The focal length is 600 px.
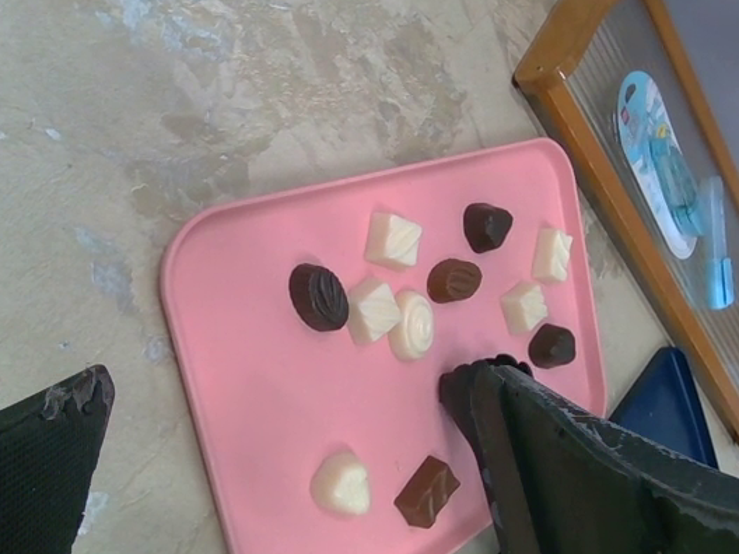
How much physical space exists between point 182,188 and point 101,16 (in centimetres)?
7.5

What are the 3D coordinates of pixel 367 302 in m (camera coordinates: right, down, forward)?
(-0.001, 0.013, 0.304)

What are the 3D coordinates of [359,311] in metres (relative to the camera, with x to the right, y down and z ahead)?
(-0.006, 0.017, 0.302)

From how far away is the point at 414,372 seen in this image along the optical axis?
34.3 centimetres

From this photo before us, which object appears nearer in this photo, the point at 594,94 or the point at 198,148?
the point at 198,148

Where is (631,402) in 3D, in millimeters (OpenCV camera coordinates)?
(210, 101, 493)

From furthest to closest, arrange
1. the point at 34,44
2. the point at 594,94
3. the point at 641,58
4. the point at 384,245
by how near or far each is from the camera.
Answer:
the point at 641,58 > the point at 594,94 > the point at 384,245 > the point at 34,44

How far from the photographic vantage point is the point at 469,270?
356 mm

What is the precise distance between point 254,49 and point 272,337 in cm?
13.6

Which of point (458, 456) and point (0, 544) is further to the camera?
point (458, 456)

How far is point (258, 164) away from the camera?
0.922ft

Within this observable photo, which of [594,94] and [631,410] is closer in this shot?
[594,94]

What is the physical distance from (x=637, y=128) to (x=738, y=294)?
0.251 meters

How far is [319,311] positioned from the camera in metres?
0.288

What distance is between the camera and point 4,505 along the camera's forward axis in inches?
3.77

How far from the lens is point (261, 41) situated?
0.283 m

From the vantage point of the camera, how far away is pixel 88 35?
0.762 feet

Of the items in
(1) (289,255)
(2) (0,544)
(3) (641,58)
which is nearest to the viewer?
(2) (0,544)

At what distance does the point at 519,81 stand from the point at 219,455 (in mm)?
300

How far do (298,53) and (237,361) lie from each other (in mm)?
153

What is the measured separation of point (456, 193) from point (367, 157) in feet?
0.228

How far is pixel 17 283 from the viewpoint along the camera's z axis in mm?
215

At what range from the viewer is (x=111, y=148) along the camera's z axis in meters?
0.237
